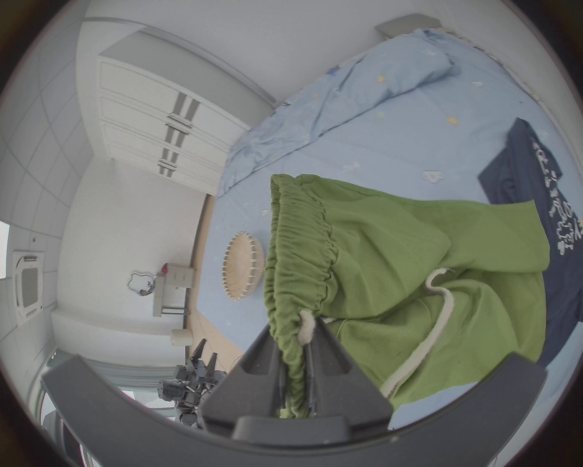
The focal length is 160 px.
Query: Checking: how far is the spot at (x=196, y=343) from my camera right now? Answer in a sentence.
Result: Its depth is about 2.34 metres.
Query: If you measured straight from the spot at (x=349, y=146) to the spot at (x=162, y=325) with a ruler, what would you get? Tell me briefly.
Result: Close to 3.97 metres.
Query: Please tell me the depth of the spot at (x=349, y=146) as seen from the camera. Answer in a sentence.
Result: The depth is 0.45 metres.
Query: Distance of the spot at (x=196, y=343) relative to the spot at (x=207, y=131)? Answer in a sentence.
Result: They're about 3.39 metres apart.
Query: Depth-wise, the spot at (x=203, y=219) or the spot at (x=221, y=136): which comes first? Tell me briefly.
Result: Looks like the spot at (x=221, y=136).
Query: From this vantage point, how far off is the spot at (x=162, y=325)? Tell me briefly.
Result: Estimated at 2.33 metres.
Query: The spot at (x=330, y=118) — depth? Tell me briefly.
Result: 0.50 metres from the camera.
